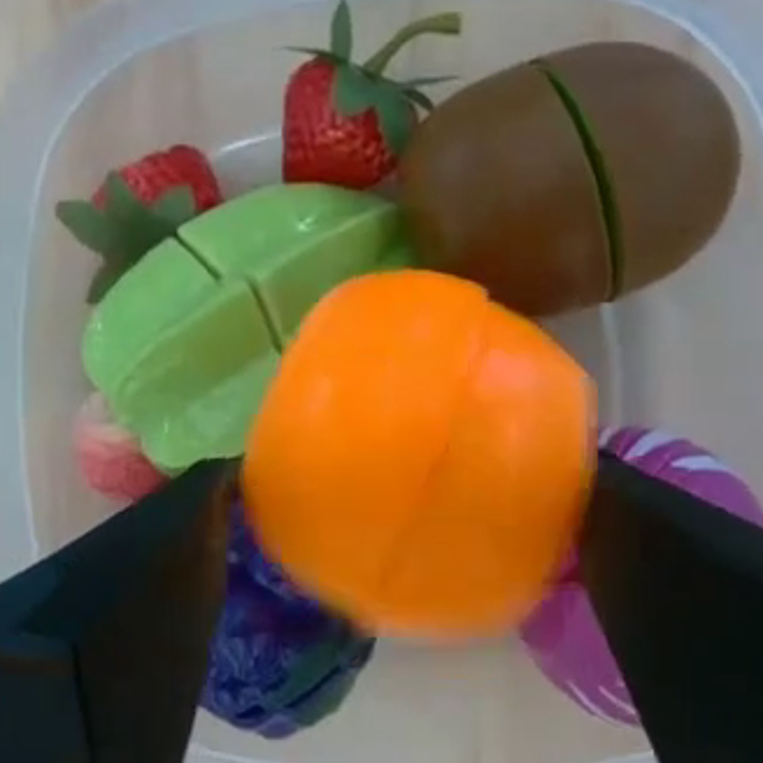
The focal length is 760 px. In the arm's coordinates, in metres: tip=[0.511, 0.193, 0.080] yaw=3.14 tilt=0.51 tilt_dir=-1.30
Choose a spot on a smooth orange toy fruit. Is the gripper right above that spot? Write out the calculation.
Smooth orange toy fruit: pixel (419, 443)
Where the gripper would land: (395, 488)
Offset right in the image ≈ 0.005 m
Offset up in the image ≈ 0.006 m
Image right, in the arm's axes = (cos(yaw), sin(yaw)) = (cos(3.14), sin(3.14)) = (-1.000, 0.002)
Image up, in the arm's axes = (-sin(yaw), cos(yaw)) = (-0.002, -1.000)
Move = offset right × image right + offset up × image up = 0.005 × (-1.000, 0.002) + 0.006 × (-0.002, -1.000) = (-0.005, -0.006) m
New position = tip + move = (0.511, 0.193) + (-0.005, -0.006) = (0.506, 0.187) m
Distance to move = √((-0.005)² + (-0.006)²) = 0.008 m
Lined up (within 0.02 m)? 0.008 < 0.02, so yes
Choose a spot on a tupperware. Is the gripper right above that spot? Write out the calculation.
Tupperware: pixel (729, 357)
Where the gripper would land: (395, 488)
Offset right in the image ≈ 0.075 m
Offset up in the image ≈ 0.029 m
Image right, in the arm's axes = (cos(yaw), sin(yaw)) = (cos(3.14), sin(3.14)) = (-1.000, 0.002)
Image up, in the arm's axes = (-sin(yaw), cos(yaw)) = (-0.002, -1.000)
Move = offset right × image right + offset up × image up = 0.075 × (-1.000, 0.002) + 0.029 × (-0.002, -1.000) = (-0.075, -0.029) m
New position = tip + move = (0.511, 0.193) + (-0.075, -0.029) = (0.436, 0.164) m
Distance to move = √((-0.075)² + (-0.029)²) = 0.080 m
Lined up (within 0.02 m)? 0.080 ≥ 0.02, so no
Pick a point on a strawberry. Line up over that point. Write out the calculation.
Strawberry: pixel (161, 189)
Where the gripper would land: (395, 488)
Offset right in the image ≈ -0.053 m
Offset up in the image ≈ 0.064 m
Image right, in the arm's axes = (cos(yaw), sin(yaw)) = (cos(3.14), sin(3.14)) = (-1.000, 0.002)
Image up, in the arm's axes = (-sin(yaw), cos(yaw)) = (-0.002, -1.000)
Move = offset right × image right + offset up × image up = -0.053 × (-1.000, 0.002) + 0.064 × (-0.002, -1.000) = (0.053, -0.064) m
New position = tip + move = (0.511, 0.193) + (0.053, -0.064) = (0.564, 0.129) m
Distance to move = √(0.053² + (-0.064)²) = 0.083 m
Lined up before the move (within 0.02 m)? 0.083 ≥ 0.02, so no
